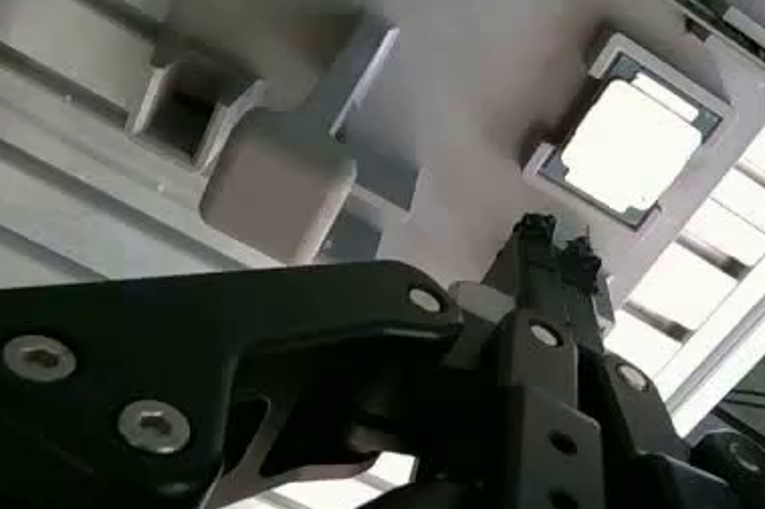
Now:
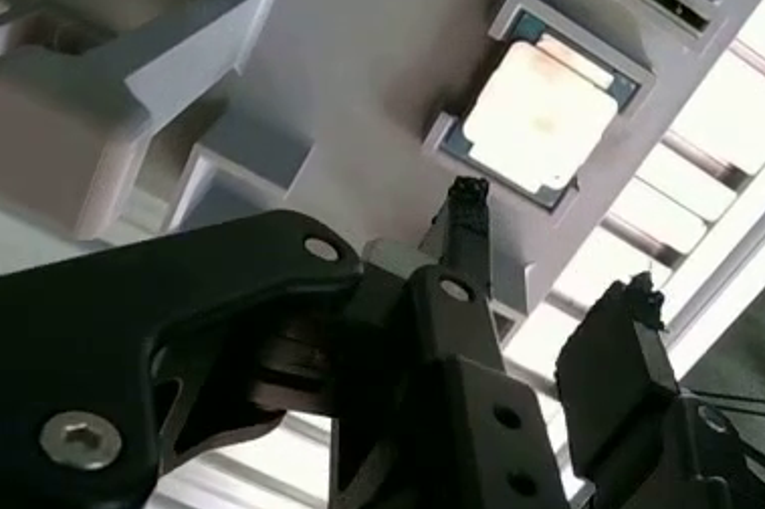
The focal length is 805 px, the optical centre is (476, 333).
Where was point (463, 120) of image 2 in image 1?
[562, 148]
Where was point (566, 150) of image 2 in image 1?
[653, 175]
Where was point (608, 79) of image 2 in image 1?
[694, 113]
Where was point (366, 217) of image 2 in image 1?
[464, 232]
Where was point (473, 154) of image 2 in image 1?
[568, 178]
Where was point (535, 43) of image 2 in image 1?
[631, 81]
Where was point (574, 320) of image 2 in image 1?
[650, 328]
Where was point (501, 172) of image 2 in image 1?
[593, 195]
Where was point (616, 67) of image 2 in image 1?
[702, 103]
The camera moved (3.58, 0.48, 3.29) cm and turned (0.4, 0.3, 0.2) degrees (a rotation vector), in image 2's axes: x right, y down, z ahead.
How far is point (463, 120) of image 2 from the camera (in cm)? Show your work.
Match in image 1: (562, 148)
Lens distortion: small
Without the rotation = (562, 148) rotated by (-0.4, -0.3, -0.2) degrees = (557, 154)
Parallax in x = 557 - 463 = 94 px
Pixels from centre = 557 - 476 = 81 px
Depth = (focal length × move right - pixels from centre × move ahead) / parallax = (805 × 3.58 - 81 × 3.29) / 94 = (2881.9 - 266.49) / 94 = 2615.41 / 94 = 27.8 cm
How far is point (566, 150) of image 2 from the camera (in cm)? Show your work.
Match in image 1: (653, 175)
Lens distortion: small
Without the rotation = (653, 175) rotated by (-0.4, -0.3, -0.2) degrees = (648, 180)
Parallax in x = 648 - 566 = 82 px
Pixels from centre = 648 - 476 = 172 px
Depth = (focal length × move right - pixels from centre × move ahead) / parallax = (805 × 3.58 - 172 × 3.29) / 82 = (2881.9 - 565.88) / 82 = 2316.02 / 82 = 28.2 cm
